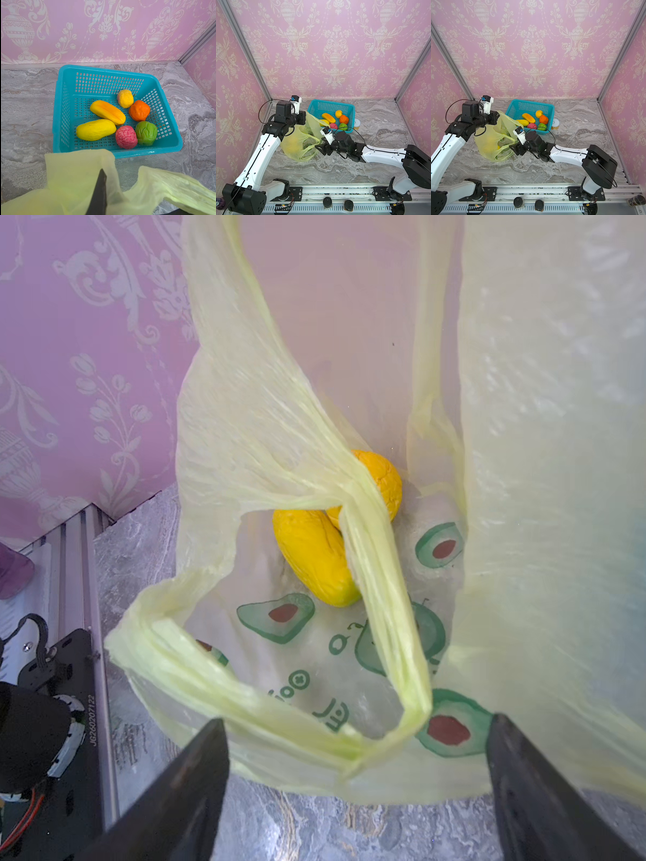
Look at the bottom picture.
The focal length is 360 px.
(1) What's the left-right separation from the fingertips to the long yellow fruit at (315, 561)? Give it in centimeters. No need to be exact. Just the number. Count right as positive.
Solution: -3
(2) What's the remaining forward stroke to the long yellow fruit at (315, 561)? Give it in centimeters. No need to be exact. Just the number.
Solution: 18
